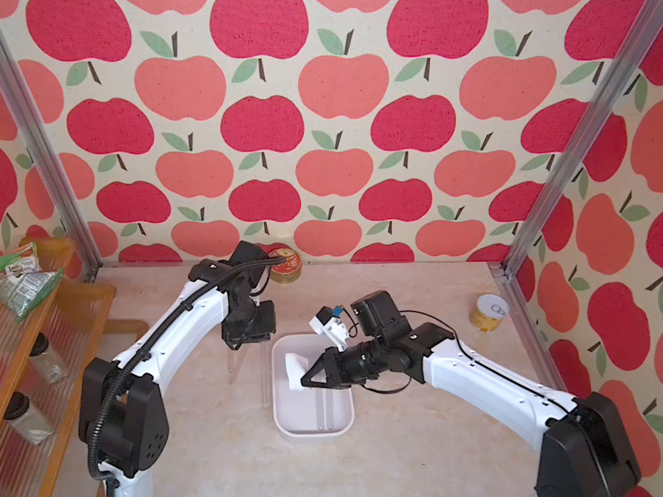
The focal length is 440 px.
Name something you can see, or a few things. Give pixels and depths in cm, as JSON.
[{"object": "green snack bag", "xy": [16, 279], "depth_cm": 74.3}, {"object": "wooden shelf rack", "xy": [1, 394], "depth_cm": 65.6}, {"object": "yellow white can", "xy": [489, 311], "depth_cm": 105.7}]
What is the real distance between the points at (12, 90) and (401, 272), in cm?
100.2
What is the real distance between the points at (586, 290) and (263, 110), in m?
0.81
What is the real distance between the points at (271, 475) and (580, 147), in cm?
97.5
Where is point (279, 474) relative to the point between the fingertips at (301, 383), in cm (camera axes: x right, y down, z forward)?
-4.1, 19.2, 6.3
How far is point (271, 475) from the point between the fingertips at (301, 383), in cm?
21.1
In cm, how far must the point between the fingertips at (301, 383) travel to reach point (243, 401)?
21.2
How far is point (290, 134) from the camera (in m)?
0.98
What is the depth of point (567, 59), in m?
0.86
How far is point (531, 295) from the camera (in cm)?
117.1
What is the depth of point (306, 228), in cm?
118.0
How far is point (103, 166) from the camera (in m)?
1.03
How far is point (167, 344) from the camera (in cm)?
54.0
